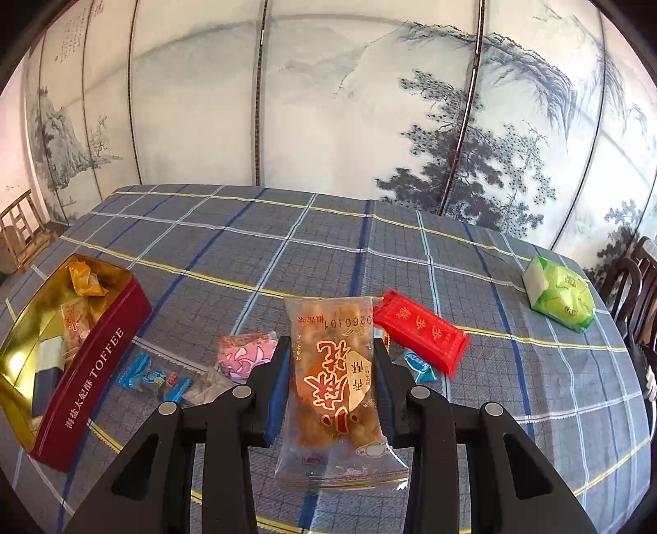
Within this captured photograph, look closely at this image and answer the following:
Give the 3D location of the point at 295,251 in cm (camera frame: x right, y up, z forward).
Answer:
(-4.6, 3.6, 33.6)

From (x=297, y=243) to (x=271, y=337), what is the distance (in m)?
0.18

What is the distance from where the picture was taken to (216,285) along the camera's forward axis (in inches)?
10.84

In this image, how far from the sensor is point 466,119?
43.3 centimetres

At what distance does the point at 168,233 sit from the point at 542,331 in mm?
594

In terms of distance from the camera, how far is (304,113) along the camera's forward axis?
0.51 metres

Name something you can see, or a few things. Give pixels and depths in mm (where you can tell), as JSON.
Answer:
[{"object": "green packet", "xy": [561, 298]}, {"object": "blue-wrapped candy", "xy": [154, 378], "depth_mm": 160}, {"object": "pink packet", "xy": [244, 355], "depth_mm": 181}, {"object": "small blue candy", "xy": [419, 364], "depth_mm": 195}, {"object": "red packet", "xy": [421, 331], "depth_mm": 237}]

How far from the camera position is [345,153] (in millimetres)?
560

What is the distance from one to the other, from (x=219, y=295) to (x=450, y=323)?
264 mm

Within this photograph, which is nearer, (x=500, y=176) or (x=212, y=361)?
(x=212, y=361)

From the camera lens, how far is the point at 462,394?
7.76 inches

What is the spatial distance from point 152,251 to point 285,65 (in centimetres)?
49.8

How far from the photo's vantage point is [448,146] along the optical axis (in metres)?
0.49

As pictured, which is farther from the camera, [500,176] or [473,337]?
[500,176]

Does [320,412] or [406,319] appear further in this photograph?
[406,319]

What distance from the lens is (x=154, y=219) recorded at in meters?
0.38

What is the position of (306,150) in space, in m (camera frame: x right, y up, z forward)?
(-0.059, 0.319, 0.570)

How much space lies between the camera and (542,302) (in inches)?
10.68
